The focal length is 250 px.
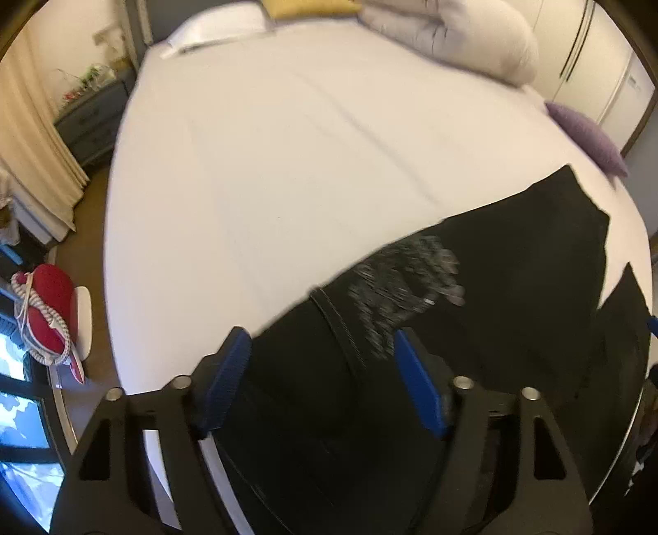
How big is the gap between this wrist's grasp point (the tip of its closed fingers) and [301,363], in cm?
3.6

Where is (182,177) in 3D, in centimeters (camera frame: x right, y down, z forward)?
(-14.6, -9.5, 22.4)

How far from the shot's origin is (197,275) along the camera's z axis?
7.05 inches

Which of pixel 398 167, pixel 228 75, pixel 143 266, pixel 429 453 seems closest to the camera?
pixel 429 453

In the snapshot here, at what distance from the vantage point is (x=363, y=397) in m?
0.14

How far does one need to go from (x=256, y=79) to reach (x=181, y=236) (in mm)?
322

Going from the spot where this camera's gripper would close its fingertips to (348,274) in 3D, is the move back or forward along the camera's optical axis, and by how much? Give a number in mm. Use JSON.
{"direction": "forward", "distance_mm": 53}

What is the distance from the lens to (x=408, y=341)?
0.10 metres

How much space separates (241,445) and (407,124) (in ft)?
1.23

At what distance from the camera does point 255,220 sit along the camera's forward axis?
0.20 metres

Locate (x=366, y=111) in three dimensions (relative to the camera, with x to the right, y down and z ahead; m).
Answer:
(0.057, -0.209, 0.289)

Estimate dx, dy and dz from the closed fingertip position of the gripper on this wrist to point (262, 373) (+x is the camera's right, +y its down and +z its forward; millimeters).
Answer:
(-38, 32, 20)

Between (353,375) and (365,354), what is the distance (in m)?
0.02

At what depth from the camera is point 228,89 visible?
1.030 ft

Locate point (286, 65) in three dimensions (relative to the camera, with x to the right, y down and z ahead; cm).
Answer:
(-7.0, -38.6, 36.5)

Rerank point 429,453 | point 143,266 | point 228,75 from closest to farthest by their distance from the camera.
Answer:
point 429,453, point 143,266, point 228,75

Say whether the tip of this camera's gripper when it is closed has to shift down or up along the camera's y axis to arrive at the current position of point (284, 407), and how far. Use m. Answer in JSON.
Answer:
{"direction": "down", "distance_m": 0.051}

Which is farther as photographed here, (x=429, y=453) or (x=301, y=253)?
(x=301, y=253)

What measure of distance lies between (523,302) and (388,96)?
33.9 cm

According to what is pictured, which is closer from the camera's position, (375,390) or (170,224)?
(375,390)

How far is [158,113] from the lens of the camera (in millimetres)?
290

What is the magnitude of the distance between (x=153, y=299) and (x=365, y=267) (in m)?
0.17

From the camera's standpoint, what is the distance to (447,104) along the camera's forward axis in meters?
0.33

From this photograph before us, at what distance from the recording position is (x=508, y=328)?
16.1 centimetres

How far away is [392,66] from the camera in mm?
395

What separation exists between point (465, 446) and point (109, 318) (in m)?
0.24
